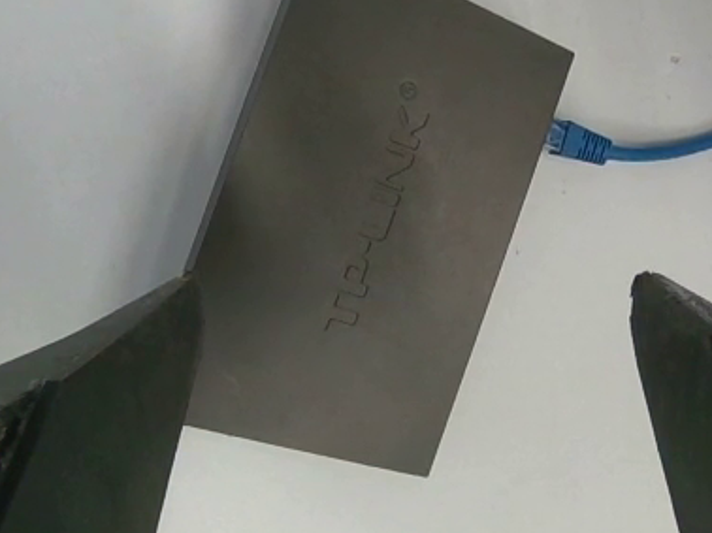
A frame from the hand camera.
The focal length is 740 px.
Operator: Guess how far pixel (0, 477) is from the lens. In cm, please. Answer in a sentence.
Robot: The camera is 8.4 centimetres from pixel (0, 477).
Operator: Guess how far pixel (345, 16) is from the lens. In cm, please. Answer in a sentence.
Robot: The camera is 22.7 centimetres from pixel (345, 16).
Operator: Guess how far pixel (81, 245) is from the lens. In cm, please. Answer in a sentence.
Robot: The camera is 24.2 centimetres from pixel (81, 245).
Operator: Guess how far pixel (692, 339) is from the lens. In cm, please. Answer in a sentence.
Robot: The camera is 11.2 centimetres from pixel (692, 339).
